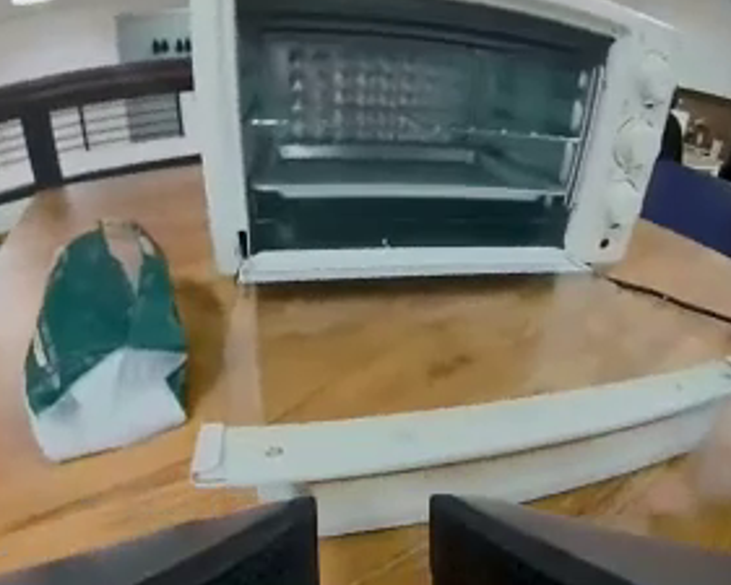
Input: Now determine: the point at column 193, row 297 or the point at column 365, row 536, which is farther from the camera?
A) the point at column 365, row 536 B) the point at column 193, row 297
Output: B
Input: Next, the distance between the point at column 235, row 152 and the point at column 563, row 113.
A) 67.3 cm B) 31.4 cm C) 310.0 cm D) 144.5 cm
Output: B
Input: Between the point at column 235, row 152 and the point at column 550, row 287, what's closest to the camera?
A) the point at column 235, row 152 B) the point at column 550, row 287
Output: A
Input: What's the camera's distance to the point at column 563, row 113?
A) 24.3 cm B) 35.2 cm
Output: B
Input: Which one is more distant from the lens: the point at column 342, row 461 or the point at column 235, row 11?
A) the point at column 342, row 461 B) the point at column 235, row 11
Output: B
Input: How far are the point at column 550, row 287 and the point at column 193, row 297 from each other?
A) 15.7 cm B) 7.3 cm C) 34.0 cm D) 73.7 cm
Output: C
